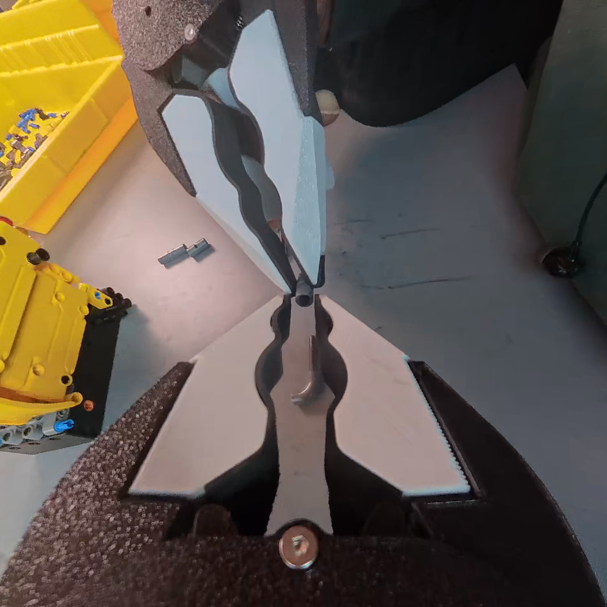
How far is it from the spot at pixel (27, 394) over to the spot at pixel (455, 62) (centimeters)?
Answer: 33.6
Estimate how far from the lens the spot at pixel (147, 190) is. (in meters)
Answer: 0.336
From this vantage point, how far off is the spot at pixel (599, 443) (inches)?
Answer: 5.1
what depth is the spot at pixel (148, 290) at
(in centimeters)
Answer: 26.6
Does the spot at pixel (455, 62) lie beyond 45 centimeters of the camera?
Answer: no
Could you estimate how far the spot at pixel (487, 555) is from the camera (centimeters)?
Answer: 5.1
